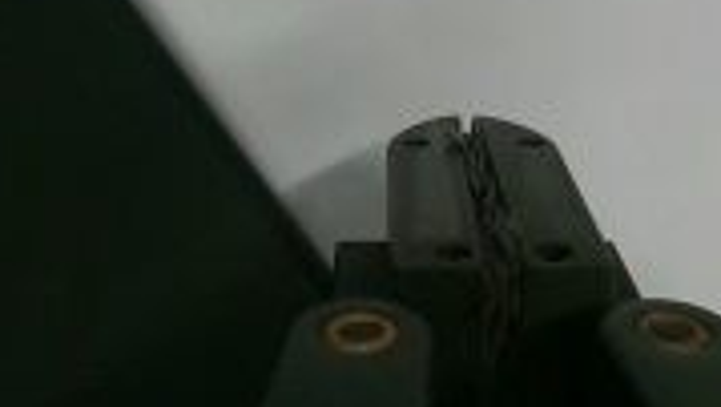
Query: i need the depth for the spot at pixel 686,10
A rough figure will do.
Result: 128 mm.
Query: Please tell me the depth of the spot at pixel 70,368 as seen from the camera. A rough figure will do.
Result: 94 mm.
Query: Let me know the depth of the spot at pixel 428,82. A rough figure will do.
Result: 120 mm.
